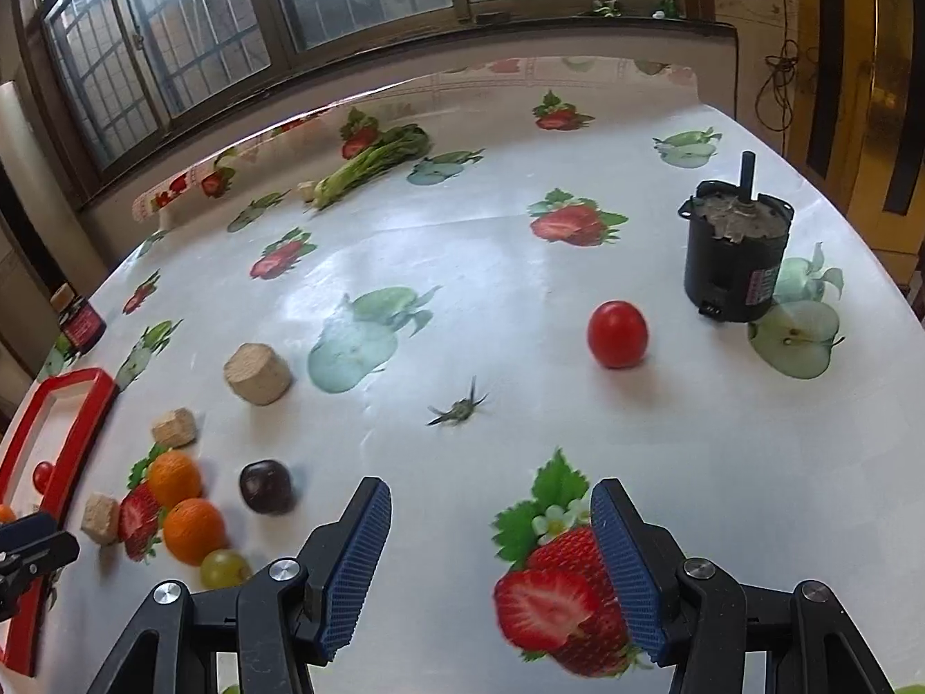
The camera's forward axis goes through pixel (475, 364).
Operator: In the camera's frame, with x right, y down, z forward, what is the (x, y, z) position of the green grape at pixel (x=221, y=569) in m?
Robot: (-0.119, 0.086, 0.149)
